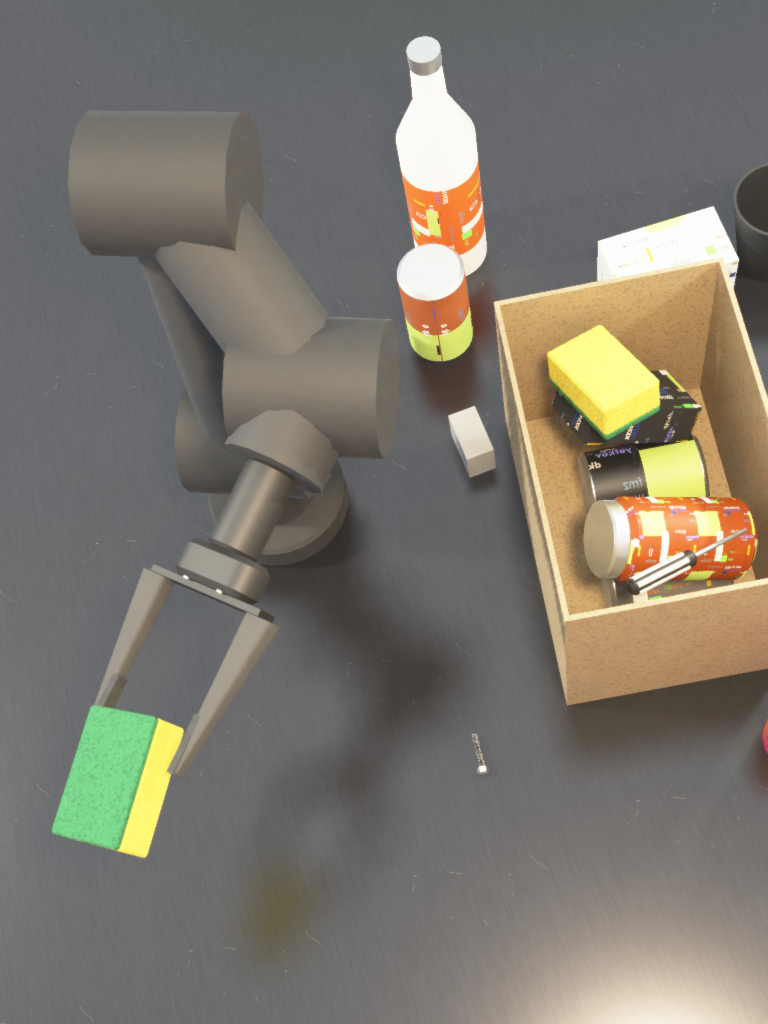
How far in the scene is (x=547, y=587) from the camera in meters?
1.23

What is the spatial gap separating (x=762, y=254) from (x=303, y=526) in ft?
1.73

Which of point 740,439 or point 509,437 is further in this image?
point 509,437

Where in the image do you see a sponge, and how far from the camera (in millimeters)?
(118,780), 973 millimeters

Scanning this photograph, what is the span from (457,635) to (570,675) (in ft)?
0.50

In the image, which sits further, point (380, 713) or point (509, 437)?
point (509, 437)

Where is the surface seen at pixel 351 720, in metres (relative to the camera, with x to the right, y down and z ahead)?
(-0.030, 0.194, 1.299)

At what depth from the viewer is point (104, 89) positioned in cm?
166.6

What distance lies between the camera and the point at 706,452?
1364mm

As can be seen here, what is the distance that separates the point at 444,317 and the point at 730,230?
0.34 metres

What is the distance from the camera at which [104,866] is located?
4.168ft

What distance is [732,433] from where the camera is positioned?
50.44 inches

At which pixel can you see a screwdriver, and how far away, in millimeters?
(672,567), 1138 millimeters

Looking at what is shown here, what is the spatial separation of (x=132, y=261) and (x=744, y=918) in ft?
3.05

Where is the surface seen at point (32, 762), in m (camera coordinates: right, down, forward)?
(-0.332, 0.237, 1.321)

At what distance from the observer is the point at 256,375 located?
3.291 feet

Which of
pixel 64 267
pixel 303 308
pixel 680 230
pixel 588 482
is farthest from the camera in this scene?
pixel 64 267

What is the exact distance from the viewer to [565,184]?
1523mm

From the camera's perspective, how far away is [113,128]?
97.3 cm
